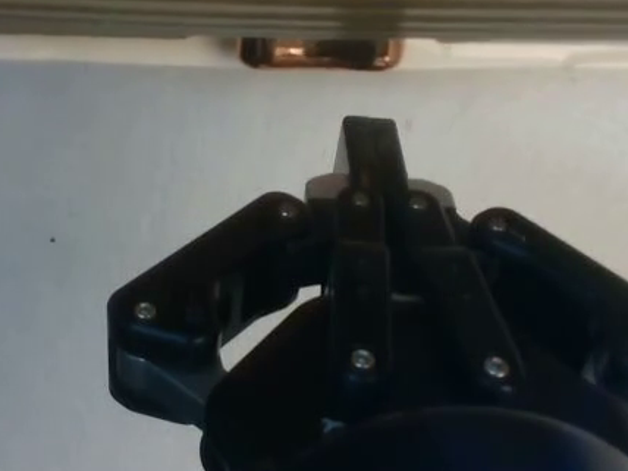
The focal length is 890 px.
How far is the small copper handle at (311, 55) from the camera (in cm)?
37.9
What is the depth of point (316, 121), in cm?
41.2
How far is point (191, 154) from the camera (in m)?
0.417
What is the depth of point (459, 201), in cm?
43.6
